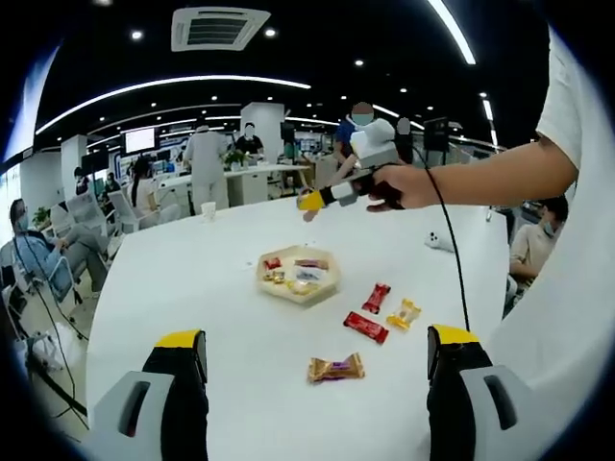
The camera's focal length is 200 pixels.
Prompt: Quick check: how far is the hexagonal wooden container at (300, 274) from the yellow-wrapped candy at (405, 313)?
Response: Approx. 25.0 cm.

Prompt: The gold-and-brown wrapped bar at (335, 368) from pixel (327, 173), distance?
Response: Approx. 500.5 cm.

Prompt: For the log: distance between pixel (309, 125) and pixel (162, 118)?
Response: Approx. 462.9 cm.

Prompt: Range to the hexagonal wooden container at (300, 274)?
Response: Approx. 47.0 cm.

Prompt: Camera distance of the gold-and-brown wrapped bar at (335, 368)?
Response: Approx. 24.3 cm.

Prompt: how far past the yellow-wrapped candy at (405, 313) is pixel (309, 125), depth-wise
Response: Approx. 524.6 cm.

